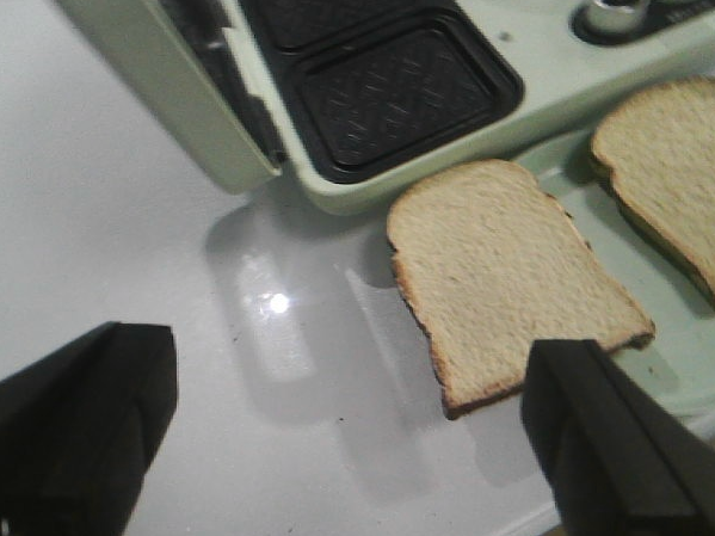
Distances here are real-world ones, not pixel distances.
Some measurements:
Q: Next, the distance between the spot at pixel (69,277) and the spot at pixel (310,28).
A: 24.8 cm
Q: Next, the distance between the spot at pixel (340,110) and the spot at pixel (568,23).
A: 15.6 cm
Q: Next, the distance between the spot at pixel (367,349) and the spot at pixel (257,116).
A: 15.1 cm
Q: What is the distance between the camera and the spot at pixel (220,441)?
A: 34.0 cm
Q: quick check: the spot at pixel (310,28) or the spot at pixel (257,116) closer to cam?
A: the spot at pixel (257,116)
